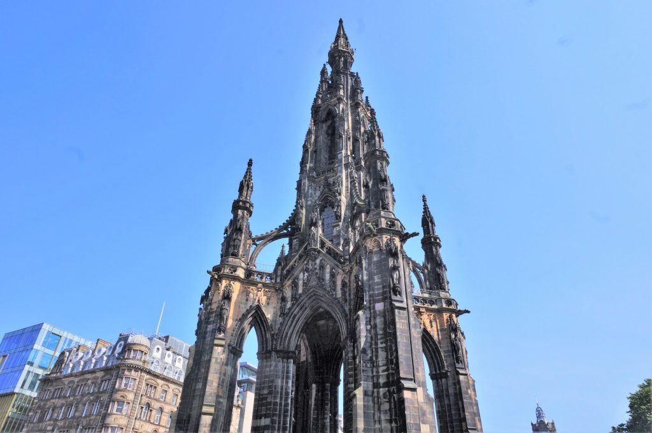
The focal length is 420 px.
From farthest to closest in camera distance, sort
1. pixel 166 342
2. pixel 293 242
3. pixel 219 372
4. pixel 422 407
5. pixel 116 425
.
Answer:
pixel 166 342
pixel 116 425
pixel 293 242
pixel 219 372
pixel 422 407

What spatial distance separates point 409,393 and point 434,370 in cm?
837

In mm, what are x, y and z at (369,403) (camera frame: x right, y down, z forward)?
(1898, 8133, 18438)

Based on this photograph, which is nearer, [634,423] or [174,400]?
[634,423]

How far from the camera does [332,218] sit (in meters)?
32.2

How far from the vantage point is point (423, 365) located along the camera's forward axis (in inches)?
751

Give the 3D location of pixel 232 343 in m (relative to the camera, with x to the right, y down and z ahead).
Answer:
(-5.20, 7.03, 23.44)

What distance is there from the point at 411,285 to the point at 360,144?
1712 cm

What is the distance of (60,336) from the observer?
64.2 m

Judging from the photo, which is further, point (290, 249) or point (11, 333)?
point (11, 333)

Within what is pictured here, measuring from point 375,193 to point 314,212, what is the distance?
6509mm

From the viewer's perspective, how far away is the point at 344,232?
30.1 metres

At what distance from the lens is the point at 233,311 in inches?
968

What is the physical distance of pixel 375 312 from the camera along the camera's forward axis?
66.8ft

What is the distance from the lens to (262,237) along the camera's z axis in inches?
1180

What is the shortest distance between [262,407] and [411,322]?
31.2 feet

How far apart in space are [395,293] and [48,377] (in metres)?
48.8

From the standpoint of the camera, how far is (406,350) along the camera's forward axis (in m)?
18.9

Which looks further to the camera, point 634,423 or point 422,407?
point 634,423

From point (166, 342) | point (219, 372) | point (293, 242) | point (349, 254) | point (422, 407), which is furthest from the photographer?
point (166, 342)

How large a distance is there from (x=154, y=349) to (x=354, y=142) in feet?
111

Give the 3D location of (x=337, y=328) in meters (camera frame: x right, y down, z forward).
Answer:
(0.80, 7.64, 28.80)

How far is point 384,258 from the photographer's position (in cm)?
2169
